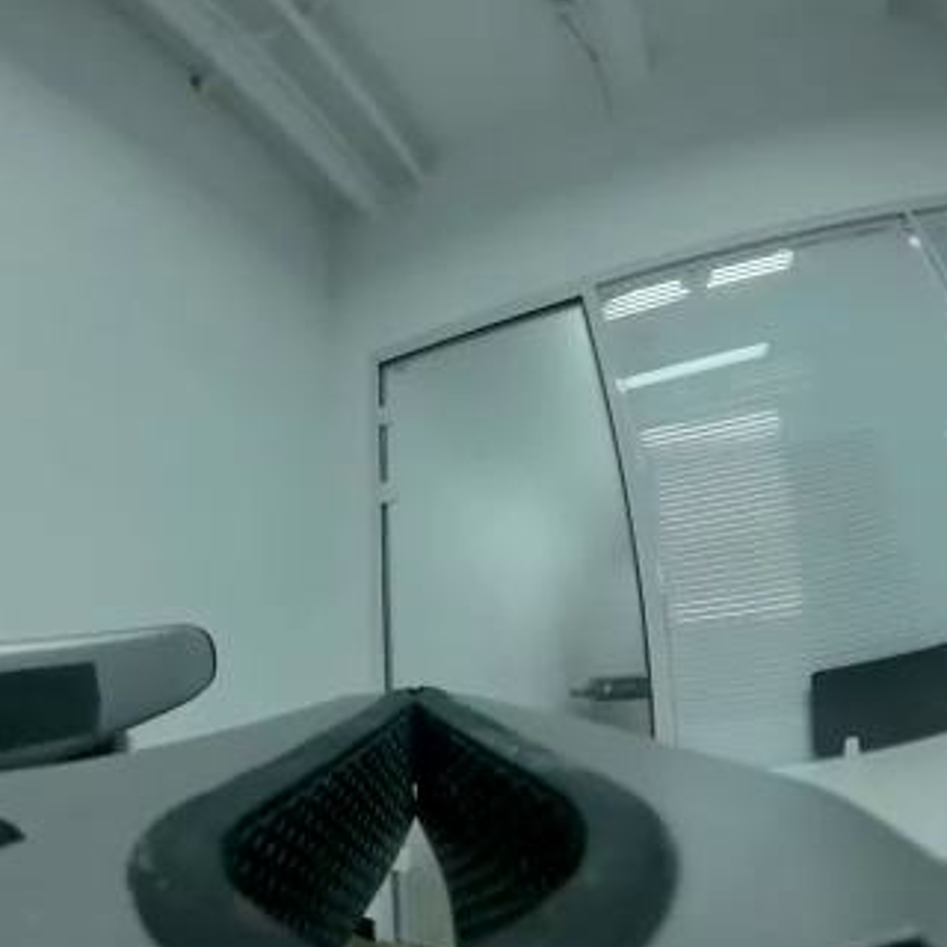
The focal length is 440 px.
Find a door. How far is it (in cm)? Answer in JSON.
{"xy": [495, 537], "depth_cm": 150.8}
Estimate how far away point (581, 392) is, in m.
1.473
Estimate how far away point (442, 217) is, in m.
1.968
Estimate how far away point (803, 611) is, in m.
1.032
